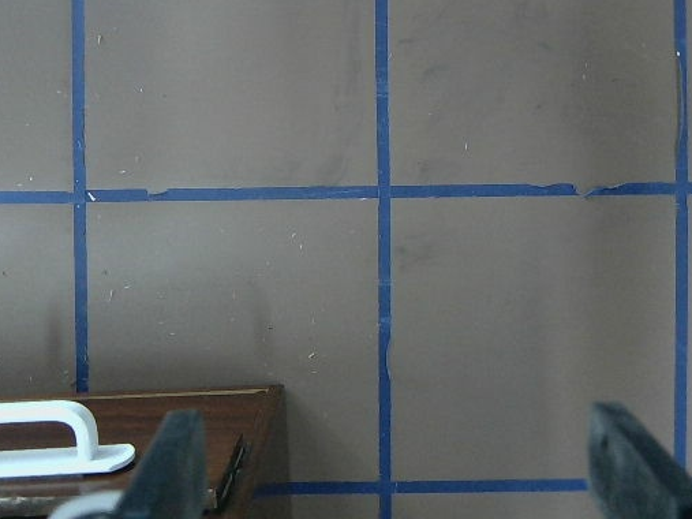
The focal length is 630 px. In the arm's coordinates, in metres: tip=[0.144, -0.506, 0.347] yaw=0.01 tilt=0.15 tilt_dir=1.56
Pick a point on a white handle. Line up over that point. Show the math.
White handle: pixel (88, 458)
Spot straight below the gripper: (362, 286)
Gap right in the image: about -0.172 m
Gap up in the image: about -0.087 m
Image right, in the arm's axes = (cos(yaw), sin(yaw)) = (cos(0.01), sin(0.01)) = (1.000, 0.010)
Image up, in the arm's axes = (-sin(yaw), cos(yaw)) = (-0.010, 1.000)
Move = gap right * image right + gap up * image up = -0.172 * (1.000, 0.010) + (-0.087) * (-0.010, 1.000) = (-0.171, -0.089) m
New position = tip + move = (0.144, -0.506) + (-0.171, -0.089) = (-0.027, -0.595) m
Distance to move = sqrt((-0.171)^2 + (-0.089)^2) = 0.193 m
Lined up before the move (within 0.02 m)? 0.193 >= 0.02, so no
